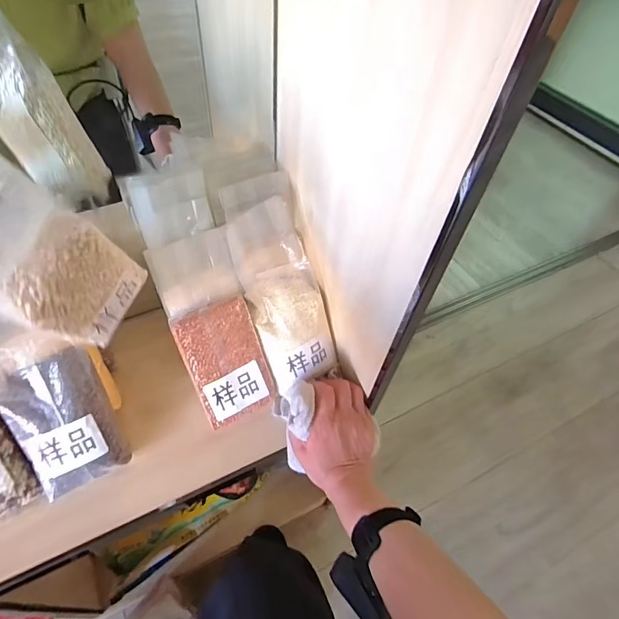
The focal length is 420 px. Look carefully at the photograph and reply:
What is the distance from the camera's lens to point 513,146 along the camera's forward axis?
2.19m

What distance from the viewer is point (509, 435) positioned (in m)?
1.18

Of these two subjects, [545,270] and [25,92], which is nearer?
[25,92]

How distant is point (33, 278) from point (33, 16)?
727mm

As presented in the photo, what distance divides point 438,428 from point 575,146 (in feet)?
5.44

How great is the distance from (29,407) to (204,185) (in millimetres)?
316

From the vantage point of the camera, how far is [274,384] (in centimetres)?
53.3

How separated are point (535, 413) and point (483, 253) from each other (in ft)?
2.66

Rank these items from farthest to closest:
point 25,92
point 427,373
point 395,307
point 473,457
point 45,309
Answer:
point 427,373, point 473,457, point 25,92, point 395,307, point 45,309

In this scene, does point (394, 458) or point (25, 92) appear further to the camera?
point (394, 458)

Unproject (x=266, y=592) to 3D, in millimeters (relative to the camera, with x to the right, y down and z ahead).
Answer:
(-46, 294, 444)

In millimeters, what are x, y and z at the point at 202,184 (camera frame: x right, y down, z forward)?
(-134, -156, 511)

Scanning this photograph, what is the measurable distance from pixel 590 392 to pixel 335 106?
1.19m

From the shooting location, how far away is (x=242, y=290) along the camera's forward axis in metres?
0.51

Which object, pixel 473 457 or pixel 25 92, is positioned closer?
pixel 25 92

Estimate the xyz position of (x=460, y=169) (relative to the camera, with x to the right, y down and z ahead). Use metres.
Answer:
(0.093, -0.087, 0.263)

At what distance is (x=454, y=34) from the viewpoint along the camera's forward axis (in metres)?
0.23

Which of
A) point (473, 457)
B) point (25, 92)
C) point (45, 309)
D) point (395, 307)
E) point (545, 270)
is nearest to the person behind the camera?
point (45, 309)

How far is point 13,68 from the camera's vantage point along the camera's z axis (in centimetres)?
43.4

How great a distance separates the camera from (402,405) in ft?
4.27

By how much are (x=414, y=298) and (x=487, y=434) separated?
1002 millimetres

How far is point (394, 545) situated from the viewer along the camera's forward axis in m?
0.38

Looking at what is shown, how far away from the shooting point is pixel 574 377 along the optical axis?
1220 millimetres
